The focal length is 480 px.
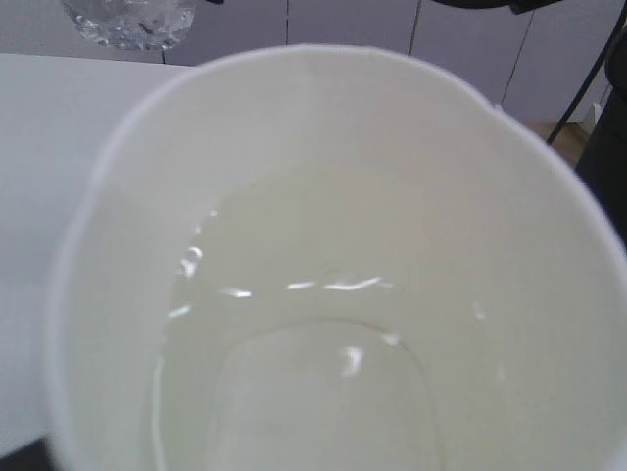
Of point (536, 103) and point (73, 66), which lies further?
point (536, 103)

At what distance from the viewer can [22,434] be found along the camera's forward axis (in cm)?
24.6

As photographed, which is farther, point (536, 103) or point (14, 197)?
point (536, 103)

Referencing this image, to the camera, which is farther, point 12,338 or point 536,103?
point 536,103

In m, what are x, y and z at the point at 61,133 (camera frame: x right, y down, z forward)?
(-0.223, -0.076, 0.430)

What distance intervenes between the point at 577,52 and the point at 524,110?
254mm

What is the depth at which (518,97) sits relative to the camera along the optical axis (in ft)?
5.876

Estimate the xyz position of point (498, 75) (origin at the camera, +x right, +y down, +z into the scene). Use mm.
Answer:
(651, -508, 1711)

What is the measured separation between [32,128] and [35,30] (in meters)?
0.690

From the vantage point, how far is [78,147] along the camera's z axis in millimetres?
417

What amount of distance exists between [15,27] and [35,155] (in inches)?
29.34

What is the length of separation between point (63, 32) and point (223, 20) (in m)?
0.535

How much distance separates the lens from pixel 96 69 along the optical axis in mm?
519

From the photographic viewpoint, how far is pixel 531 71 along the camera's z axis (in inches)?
67.57

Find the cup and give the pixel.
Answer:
(322,323)

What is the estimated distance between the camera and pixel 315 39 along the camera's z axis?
59.41 inches

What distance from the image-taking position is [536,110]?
1849 mm

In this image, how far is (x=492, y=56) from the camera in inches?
65.09
